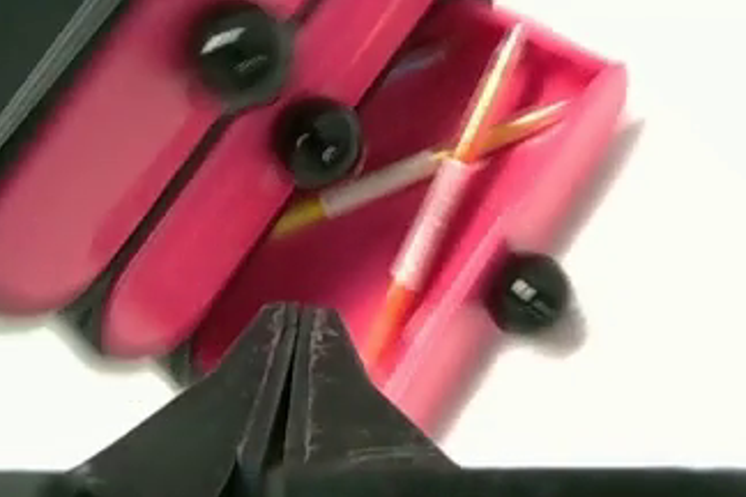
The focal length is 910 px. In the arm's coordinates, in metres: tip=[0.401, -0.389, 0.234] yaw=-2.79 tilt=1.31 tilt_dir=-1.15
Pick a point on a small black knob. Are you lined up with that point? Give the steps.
Small black knob: pixel (321, 146)
Going straight down, the gripper lands at: (470, 491)
Offset right in the picture ≈ -0.029 m
Offset up in the picture ≈ 0.095 m
Picture right, in the arm's axes = (cos(yaw), sin(yaw)) = (cos(-2.79), sin(-2.79)) = (-0.939, -0.344)
Picture up, in the arm's axes = (-sin(yaw), cos(yaw)) = (0.344, -0.939)
Move = offset right × picture right + offset up × picture up = -0.029 × (-0.939, -0.344) + 0.095 × (0.344, -0.939) = (0.060, -0.079) m
Goal = tip + move = (0.401, -0.389) + (0.060, -0.079) = (0.461, -0.468) m
Distance to move = √(0.060² + (-0.079)²) = 0.099 m
Lined up (within 0.02 m)? 0.099 ≥ 0.02, so no
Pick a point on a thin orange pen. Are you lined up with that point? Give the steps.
Thin orange pen: pixel (413, 261)
Going straight down, the gripper lands at: (470, 491)
Offset right in the picture ≈ -0.015 m
Offset up in the picture ≈ 0.083 m
Picture right, in the arm's axes = (cos(yaw), sin(yaw)) = (cos(-2.79), sin(-2.79)) = (-0.939, -0.344)
Picture up, in the arm's axes = (-sin(yaw), cos(yaw)) = (0.344, -0.939)
Move = offset right × picture right + offset up × picture up = -0.015 × (-0.939, -0.344) + 0.083 × (0.344, -0.939) = (0.043, -0.073) m
Goal = tip + move = (0.401, -0.389) + (0.043, -0.073) = (0.444, -0.462) m
Distance to move = √(0.043² + (-0.073)²) = 0.085 m
Lined up (within 0.02 m)? 0.085 ≥ 0.02, so no
